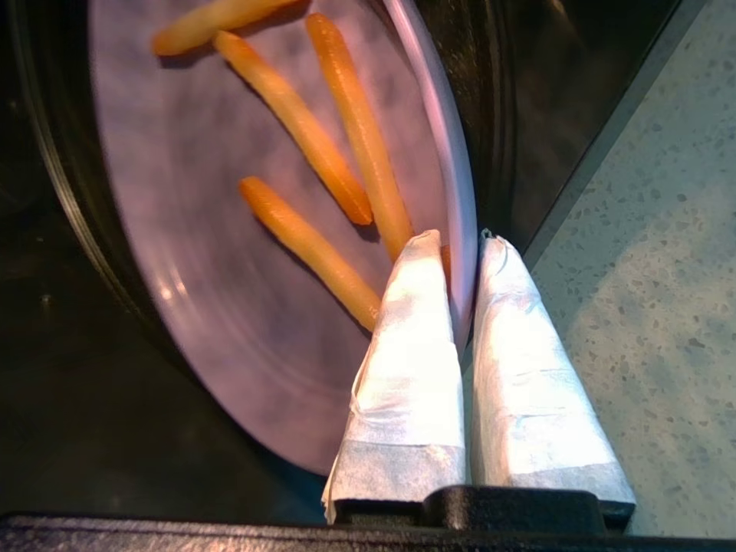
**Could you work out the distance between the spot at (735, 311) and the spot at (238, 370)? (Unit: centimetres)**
approx 20.2 cm

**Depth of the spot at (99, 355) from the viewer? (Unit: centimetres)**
28.8 cm.

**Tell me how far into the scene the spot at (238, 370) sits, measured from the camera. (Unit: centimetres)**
I'd estimate 21.8 cm.

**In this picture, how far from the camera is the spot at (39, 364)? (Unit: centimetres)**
Somewhere near 27.5 cm.

